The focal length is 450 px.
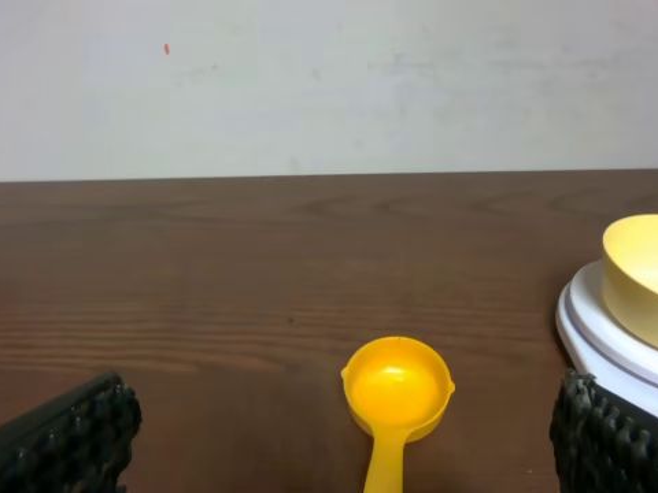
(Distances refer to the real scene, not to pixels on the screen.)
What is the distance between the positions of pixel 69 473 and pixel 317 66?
20.65 inches

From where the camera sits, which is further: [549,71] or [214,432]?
[549,71]

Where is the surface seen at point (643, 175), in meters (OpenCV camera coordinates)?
(0.431, -0.097, 0.586)

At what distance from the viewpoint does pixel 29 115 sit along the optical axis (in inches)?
22.49

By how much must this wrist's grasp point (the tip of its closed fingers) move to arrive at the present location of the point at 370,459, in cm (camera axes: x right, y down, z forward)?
(2.1, 9.2, 16.5)

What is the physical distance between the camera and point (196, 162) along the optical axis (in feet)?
1.981

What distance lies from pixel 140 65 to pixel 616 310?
1.805 feet

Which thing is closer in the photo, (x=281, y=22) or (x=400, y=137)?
(x=281, y=22)

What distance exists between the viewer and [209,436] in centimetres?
27.9

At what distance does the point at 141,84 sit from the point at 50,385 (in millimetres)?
376

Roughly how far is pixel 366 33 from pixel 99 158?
15.02 inches

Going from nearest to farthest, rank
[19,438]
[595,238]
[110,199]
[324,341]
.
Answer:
[19,438]
[324,341]
[595,238]
[110,199]

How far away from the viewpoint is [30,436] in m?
0.069

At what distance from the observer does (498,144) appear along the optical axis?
1.930 ft

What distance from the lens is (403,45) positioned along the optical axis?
523mm

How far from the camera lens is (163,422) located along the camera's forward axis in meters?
0.288

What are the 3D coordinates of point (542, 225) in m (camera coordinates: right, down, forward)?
(0.236, -0.023, 0.481)

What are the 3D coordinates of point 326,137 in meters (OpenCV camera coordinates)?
(-0.002, -0.143, 0.585)

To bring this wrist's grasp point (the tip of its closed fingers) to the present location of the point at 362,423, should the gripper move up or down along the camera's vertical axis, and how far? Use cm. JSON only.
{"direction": "down", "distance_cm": 6.9}

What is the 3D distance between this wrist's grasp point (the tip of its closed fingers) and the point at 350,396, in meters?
0.185

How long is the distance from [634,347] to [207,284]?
33.7 cm

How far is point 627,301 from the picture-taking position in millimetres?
276

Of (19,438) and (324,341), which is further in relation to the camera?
(324,341)

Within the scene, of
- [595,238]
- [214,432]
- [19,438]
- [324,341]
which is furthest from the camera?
[595,238]

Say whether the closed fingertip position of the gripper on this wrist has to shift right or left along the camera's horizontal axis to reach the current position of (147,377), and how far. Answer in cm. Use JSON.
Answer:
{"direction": "left", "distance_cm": 13.2}

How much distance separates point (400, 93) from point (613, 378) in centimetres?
40.4

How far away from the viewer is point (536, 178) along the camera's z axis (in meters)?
0.589
